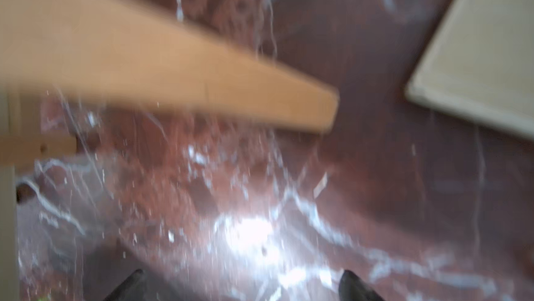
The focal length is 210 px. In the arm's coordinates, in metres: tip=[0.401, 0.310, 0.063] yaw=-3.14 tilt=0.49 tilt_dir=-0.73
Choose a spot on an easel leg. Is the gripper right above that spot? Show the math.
Easel leg: at (208, 81)
Spot straight below the gripper: (270, 229)
Error right in the image ≈ -0.001 m
Error up in the image ≈ 0.076 m
Image right, in the arm's axes = (cos(yaw), sin(yaw)) = (cos(-3.14), sin(-3.14)) = (-1.000, -0.002)
Image up, in the arm's axes = (-sin(yaw), cos(yaw)) = (0.002, -1.000)
Move = error right × image right + error up × image up = -0.001 × (-1.000, -0.002) + 0.076 × (0.002, -1.000) = (0.001, -0.076) m
Target = tip + move = (0.401, 0.310) + (0.001, -0.076) = (0.402, 0.234) m
Length of the move = √(0.001² + (-0.076)²) = 0.076 m
Lined up (within 0.02 m)? 0.076 ≥ 0.02, so no
